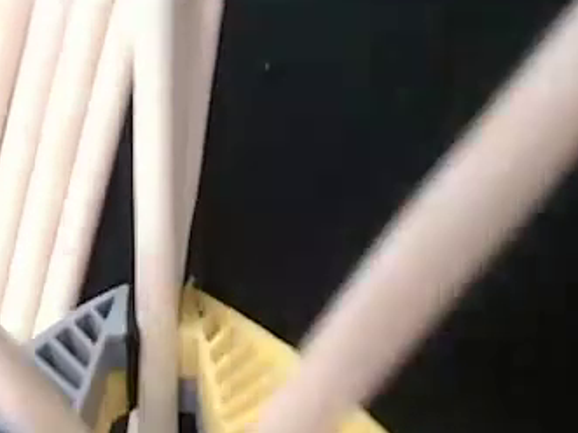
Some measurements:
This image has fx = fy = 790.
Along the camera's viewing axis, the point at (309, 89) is 131 mm out.
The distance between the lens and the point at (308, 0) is 126 mm.
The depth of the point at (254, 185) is 137 mm.
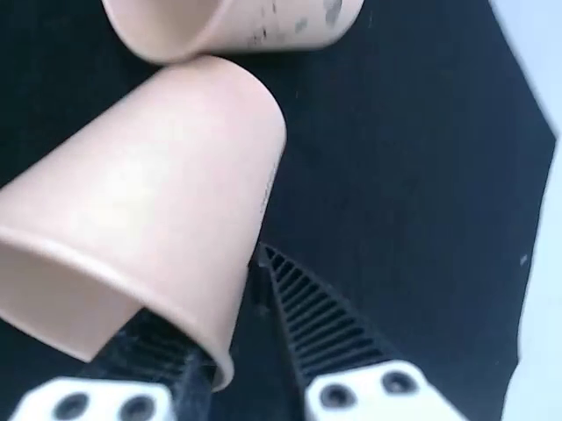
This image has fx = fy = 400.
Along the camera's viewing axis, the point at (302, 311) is 101 mm out.
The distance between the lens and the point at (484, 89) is 369 mm.
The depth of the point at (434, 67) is 311 mm.
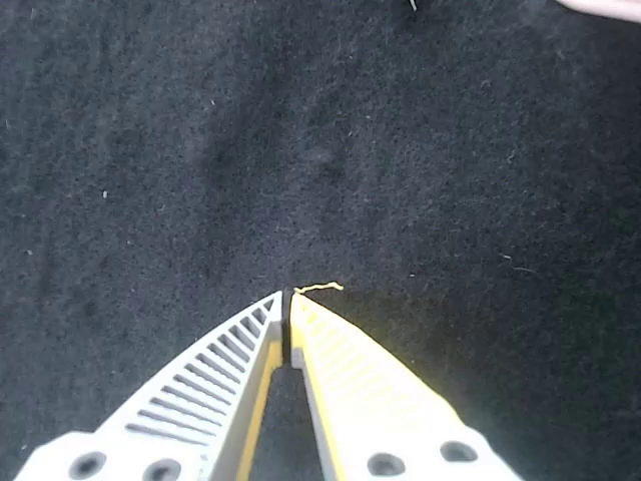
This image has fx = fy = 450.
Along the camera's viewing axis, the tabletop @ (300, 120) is 142 mm out.
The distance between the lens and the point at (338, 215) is 138 mm.
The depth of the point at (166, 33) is 150 mm.
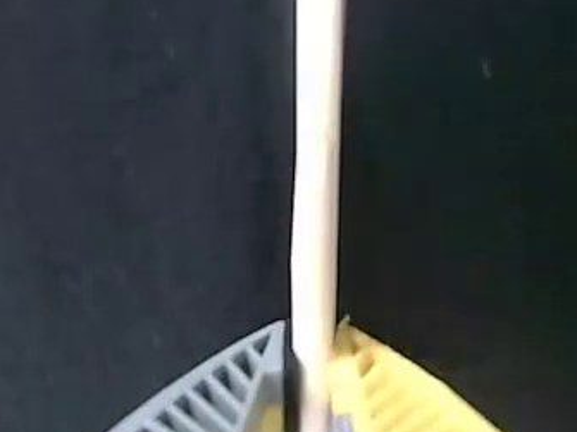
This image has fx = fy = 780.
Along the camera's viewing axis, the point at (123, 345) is 124 mm out.
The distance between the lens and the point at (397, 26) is 100 mm.
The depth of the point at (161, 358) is 125 mm.
